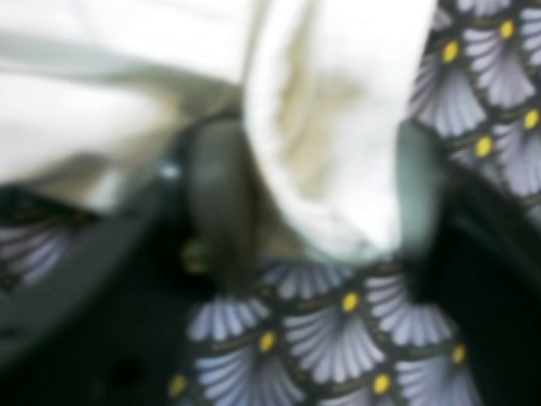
For this image, determine the depth of pixel (149, 98). Write numbers in words.
Eleven centimetres.
Would pixel (185, 384) be farther from the viewpoint than pixel (168, 121)?
Yes.
Estimate depth: pixel (481, 18). Write numbers in words.
Twelve centimetres.
